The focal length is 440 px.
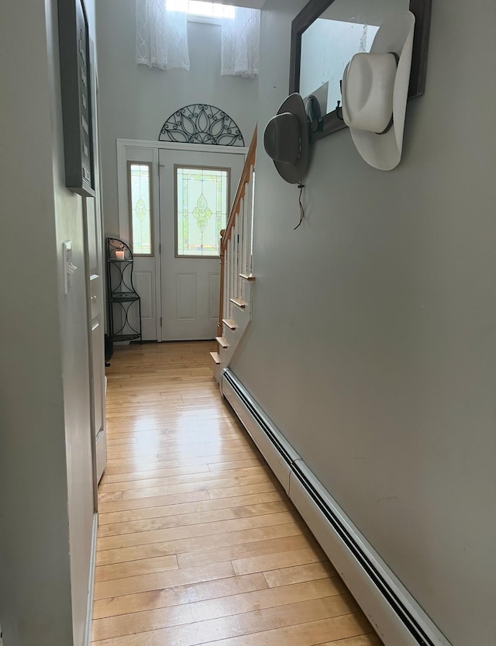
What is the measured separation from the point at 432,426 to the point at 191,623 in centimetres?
103

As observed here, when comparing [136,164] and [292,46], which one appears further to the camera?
[136,164]

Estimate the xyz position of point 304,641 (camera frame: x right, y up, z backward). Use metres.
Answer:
(0.18, -1.02, -1.41)

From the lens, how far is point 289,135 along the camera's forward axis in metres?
1.96

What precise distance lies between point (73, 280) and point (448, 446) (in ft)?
3.68

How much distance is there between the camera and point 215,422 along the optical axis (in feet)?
10.1

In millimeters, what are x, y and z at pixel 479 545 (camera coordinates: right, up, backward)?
(532, -512, -1020)

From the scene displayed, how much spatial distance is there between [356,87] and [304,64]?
963 mm

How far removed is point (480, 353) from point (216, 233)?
4358mm

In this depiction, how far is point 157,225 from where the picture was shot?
4941mm

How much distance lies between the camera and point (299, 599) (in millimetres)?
1581

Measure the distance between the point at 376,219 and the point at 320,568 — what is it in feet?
4.40

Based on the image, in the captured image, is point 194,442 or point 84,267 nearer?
point 84,267

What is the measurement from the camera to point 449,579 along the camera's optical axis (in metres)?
1.12

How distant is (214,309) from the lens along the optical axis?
17.3 feet

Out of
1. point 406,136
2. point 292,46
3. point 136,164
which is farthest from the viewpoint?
point 136,164

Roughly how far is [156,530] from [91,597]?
44 centimetres

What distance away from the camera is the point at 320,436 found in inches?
73.9

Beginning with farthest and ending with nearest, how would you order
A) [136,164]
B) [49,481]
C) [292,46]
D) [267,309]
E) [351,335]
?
[136,164] → [267,309] → [292,46] → [351,335] → [49,481]

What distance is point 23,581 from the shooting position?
1.05 meters

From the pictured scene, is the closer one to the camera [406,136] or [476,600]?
[476,600]

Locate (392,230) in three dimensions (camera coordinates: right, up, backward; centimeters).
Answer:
(44, 28, -134)

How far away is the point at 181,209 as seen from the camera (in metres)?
4.98
